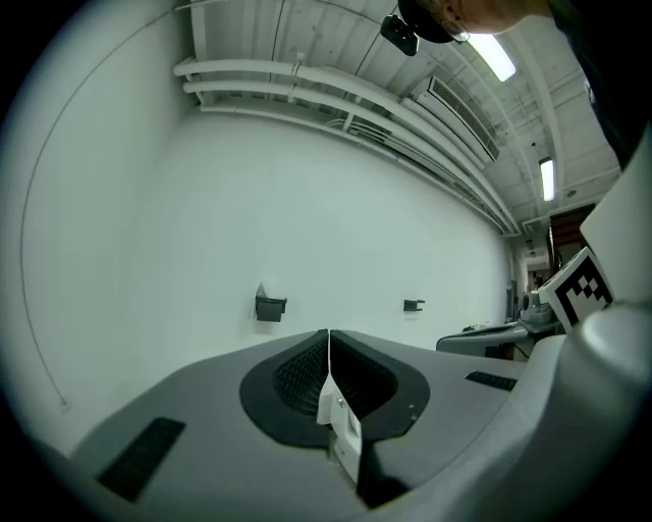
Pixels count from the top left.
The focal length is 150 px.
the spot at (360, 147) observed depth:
54.5 inches
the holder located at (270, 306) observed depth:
31.9 inches
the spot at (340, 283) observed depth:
42.4 inches
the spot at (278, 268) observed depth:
37.5 inches
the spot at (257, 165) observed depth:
39.5 inches
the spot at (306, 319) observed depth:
37.8 inches
